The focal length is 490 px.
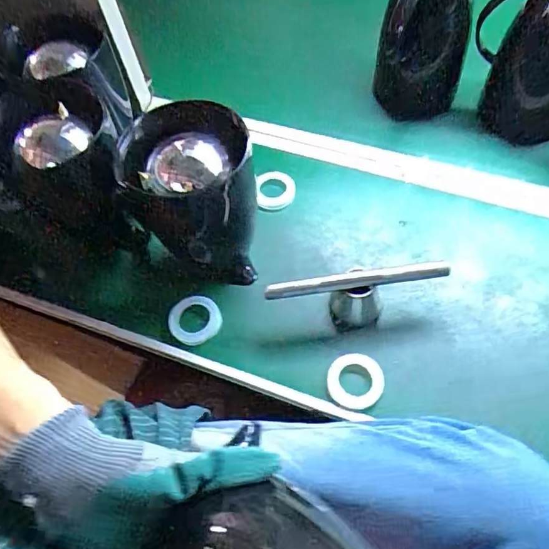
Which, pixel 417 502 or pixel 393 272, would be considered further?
pixel 393 272

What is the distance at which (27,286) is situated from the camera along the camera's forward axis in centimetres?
63.0

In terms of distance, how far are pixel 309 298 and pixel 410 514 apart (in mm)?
255

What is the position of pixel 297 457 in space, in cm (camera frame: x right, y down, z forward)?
(2.0, 15.3, 41.5)

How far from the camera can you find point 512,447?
1.300ft

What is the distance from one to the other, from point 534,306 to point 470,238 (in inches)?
4.42

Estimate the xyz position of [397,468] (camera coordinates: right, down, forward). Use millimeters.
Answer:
(99, 154, 393)

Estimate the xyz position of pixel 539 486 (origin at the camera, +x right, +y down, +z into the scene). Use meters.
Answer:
(0.208, 0.166, 0.381)

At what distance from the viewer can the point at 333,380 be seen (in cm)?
52.9

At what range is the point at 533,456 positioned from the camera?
0.395m

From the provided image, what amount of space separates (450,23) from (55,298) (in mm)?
641

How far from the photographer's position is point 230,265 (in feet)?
2.036

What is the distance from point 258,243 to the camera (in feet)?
2.035

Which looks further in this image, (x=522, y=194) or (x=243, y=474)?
(x=522, y=194)

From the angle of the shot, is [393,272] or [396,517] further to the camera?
[393,272]

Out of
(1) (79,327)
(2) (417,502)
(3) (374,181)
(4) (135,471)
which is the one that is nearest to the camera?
(4) (135,471)

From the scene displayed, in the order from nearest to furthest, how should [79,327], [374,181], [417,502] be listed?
[417,502]
[79,327]
[374,181]

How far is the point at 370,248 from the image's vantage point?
2.017 feet

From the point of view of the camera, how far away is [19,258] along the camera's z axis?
610 millimetres

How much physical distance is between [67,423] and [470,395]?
390 millimetres

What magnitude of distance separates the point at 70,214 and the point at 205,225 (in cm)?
15.9

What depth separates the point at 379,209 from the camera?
2.122ft

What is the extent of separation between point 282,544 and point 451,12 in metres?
0.650
